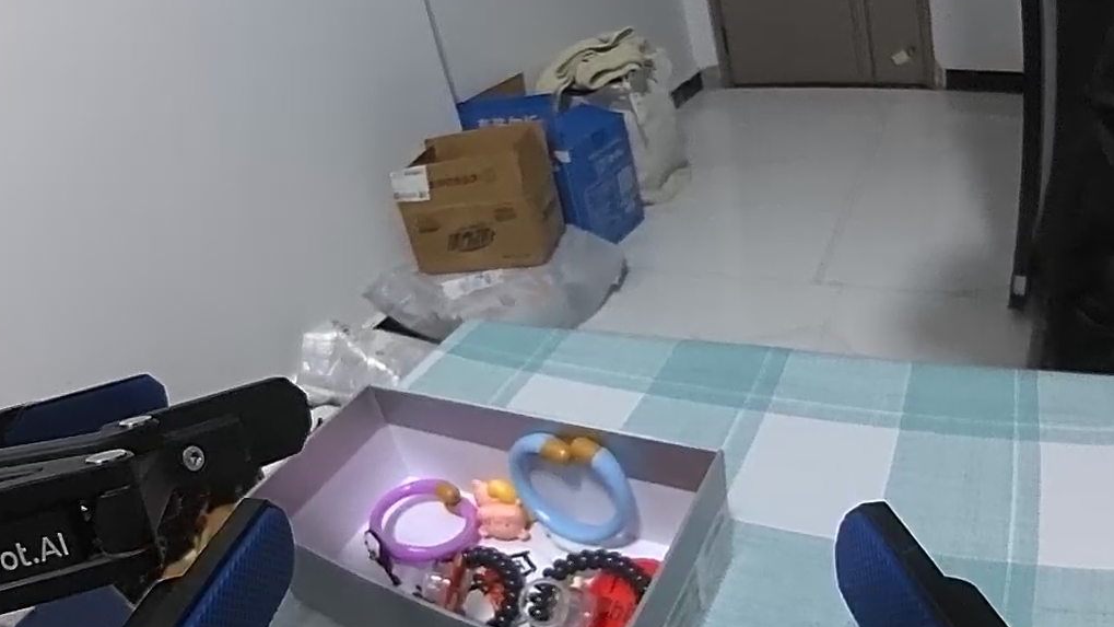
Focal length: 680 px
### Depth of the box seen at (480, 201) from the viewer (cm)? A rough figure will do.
118 cm

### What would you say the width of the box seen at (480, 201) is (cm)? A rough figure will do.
29 cm

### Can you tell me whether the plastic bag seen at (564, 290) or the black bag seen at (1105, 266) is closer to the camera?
The black bag

